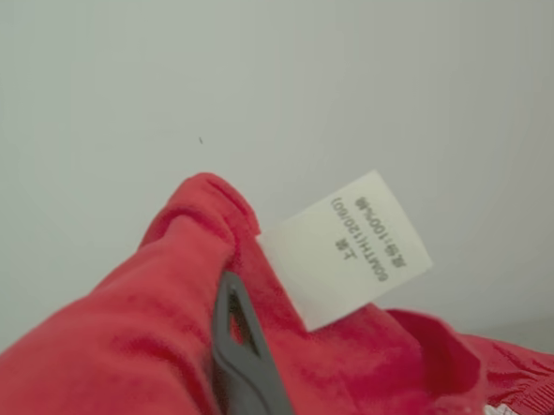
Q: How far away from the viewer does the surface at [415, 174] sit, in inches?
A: 25.4 in.
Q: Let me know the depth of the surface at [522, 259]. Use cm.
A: 69.1 cm.
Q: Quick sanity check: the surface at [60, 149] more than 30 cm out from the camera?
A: Yes.
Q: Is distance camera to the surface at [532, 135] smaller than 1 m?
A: Yes.
